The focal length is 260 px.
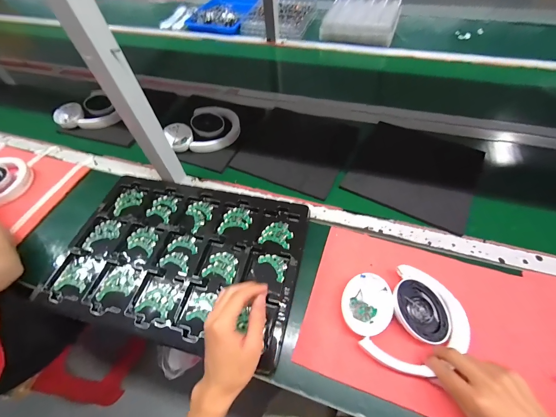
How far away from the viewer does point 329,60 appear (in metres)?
1.040

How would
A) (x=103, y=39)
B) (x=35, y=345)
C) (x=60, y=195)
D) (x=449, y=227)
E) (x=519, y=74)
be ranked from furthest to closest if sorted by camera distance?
1. (x=519, y=74)
2. (x=35, y=345)
3. (x=60, y=195)
4. (x=449, y=227)
5. (x=103, y=39)

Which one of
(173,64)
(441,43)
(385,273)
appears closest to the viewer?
(385,273)

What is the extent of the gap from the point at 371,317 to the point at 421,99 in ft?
3.181

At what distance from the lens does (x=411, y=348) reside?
400 mm

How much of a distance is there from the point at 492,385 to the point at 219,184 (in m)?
0.566

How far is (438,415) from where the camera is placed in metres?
0.353

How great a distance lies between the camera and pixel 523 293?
0.441 m

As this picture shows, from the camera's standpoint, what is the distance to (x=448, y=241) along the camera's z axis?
508 mm

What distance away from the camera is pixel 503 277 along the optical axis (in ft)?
1.511

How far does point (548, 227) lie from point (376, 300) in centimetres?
46.5

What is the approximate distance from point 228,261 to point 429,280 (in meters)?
0.349

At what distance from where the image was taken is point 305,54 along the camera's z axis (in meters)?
1.051

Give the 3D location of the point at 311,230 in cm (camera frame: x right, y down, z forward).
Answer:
(7.1, 4.7, 56.0)

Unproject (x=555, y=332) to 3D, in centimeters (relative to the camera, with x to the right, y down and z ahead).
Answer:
(42.9, 19.2, 40.6)

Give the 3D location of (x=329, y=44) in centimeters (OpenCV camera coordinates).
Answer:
(19.7, -62.5, 100.2)

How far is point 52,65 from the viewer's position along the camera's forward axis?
3.285 feet

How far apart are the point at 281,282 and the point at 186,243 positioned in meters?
0.206

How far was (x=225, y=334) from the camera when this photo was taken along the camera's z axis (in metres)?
0.311

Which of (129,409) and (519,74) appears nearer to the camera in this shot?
(519,74)

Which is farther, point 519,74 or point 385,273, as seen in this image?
point 519,74

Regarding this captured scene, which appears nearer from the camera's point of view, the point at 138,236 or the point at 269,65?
the point at 138,236

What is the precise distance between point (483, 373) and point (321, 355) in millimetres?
208
